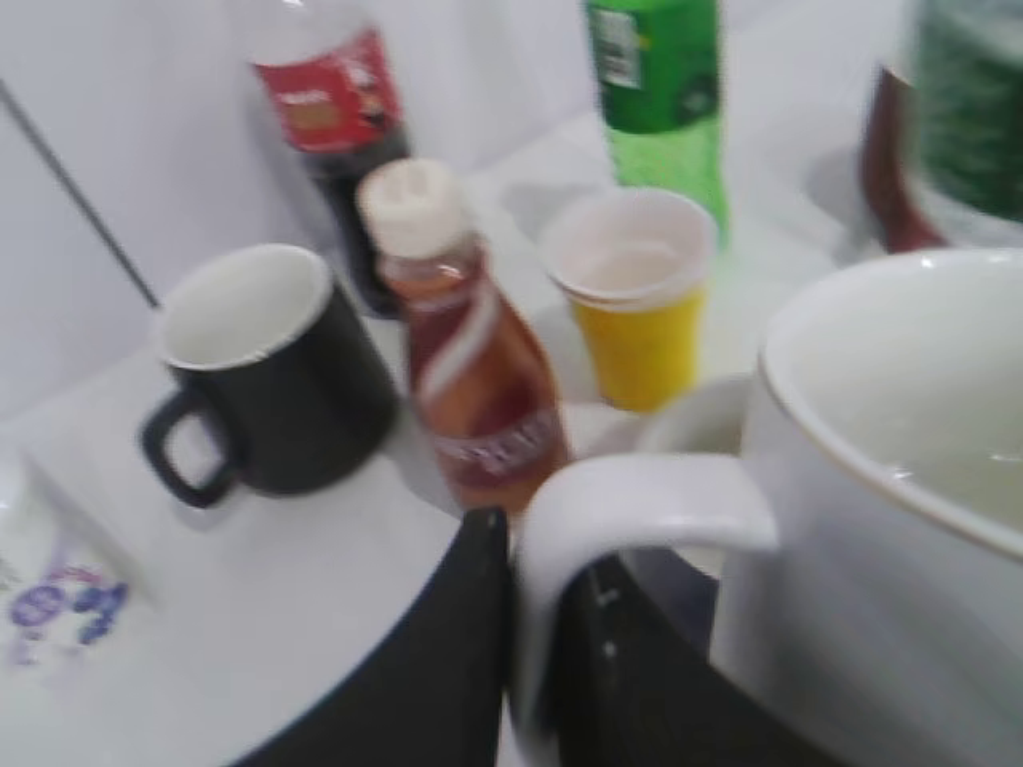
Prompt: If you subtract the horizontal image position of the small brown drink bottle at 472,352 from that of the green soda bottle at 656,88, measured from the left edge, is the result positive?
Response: Yes.

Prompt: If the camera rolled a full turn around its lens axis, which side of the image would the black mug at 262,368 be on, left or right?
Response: Left.

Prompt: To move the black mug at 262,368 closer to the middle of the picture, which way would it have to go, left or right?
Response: Right.

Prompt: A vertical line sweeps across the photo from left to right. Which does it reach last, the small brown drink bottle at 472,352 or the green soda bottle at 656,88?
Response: The green soda bottle.

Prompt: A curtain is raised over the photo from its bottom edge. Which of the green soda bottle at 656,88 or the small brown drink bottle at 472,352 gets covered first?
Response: The small brown drink bottle.

